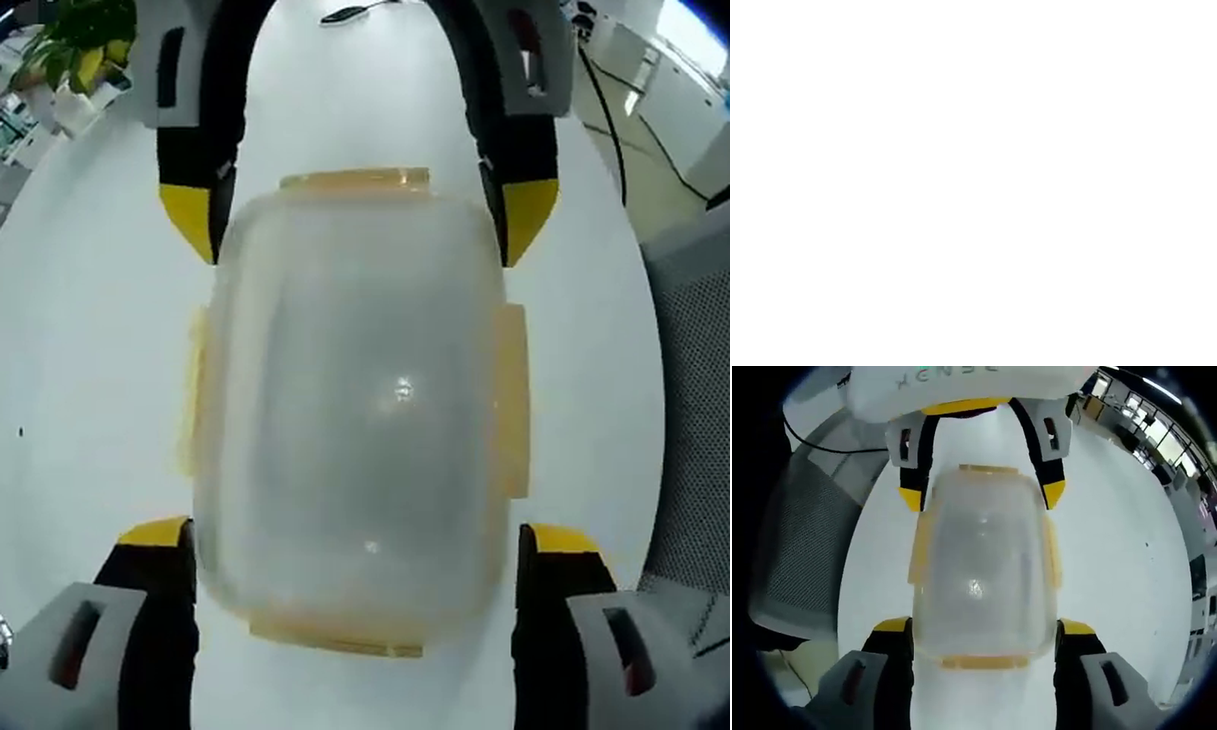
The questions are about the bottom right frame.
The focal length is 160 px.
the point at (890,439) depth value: 2.9 inches
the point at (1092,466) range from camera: 11.3 inches
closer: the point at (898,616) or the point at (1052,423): the point at (1052,423)
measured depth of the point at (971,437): 11.2 inches
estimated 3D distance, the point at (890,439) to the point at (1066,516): 9.7 inches
